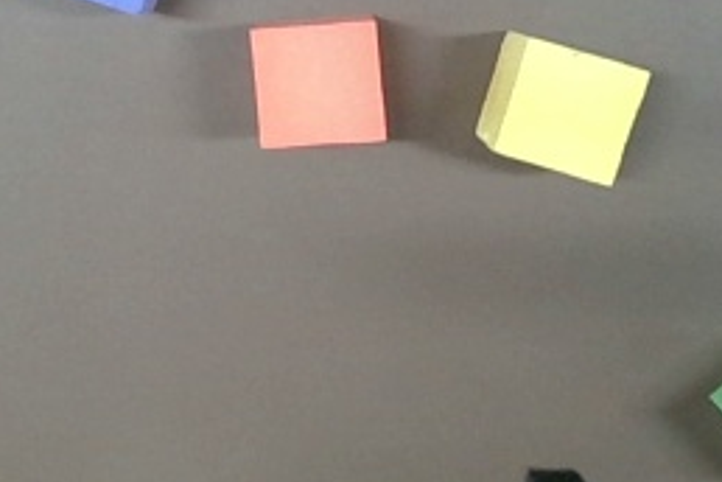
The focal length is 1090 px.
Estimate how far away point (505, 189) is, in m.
0.596
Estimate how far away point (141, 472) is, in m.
0.625
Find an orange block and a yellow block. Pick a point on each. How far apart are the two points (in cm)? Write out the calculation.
Orange block: at (317, 74), depth ≈ 53.0 cm
Yellow block: at (561, 105), depth ≈ 52.8 cm
Gap across the image ≈ 11.9 cm
Depth gap = 53.0 - 52.8 = 0.2 cm
Distance = sqrt(gap across the image^2 + depth gap^2) = sqrt(11.9^2 + 0.2^2) = 11.9 cm
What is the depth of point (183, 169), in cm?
59.9
